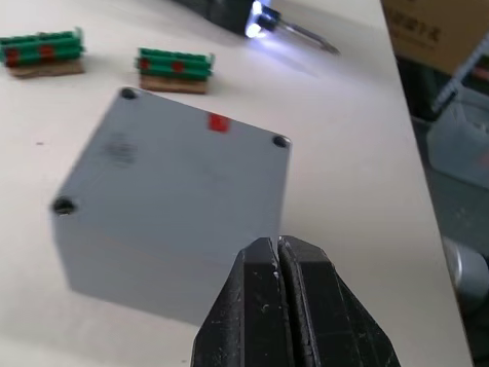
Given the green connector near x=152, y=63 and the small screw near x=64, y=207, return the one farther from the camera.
the green connector
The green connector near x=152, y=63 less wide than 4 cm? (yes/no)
yes
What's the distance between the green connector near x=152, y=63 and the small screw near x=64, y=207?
15 cm
